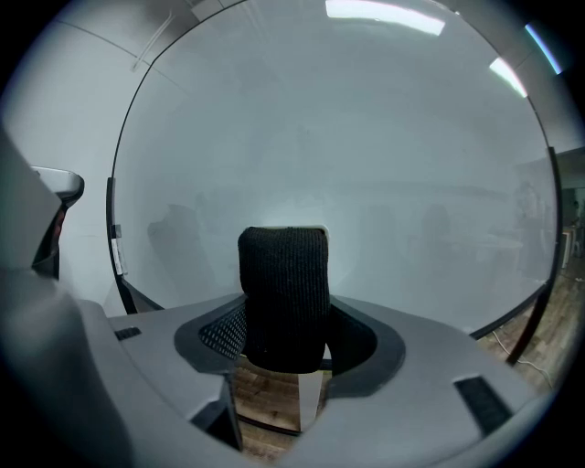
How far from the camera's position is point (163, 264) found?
15.7cm

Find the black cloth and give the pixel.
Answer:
(284, 275)
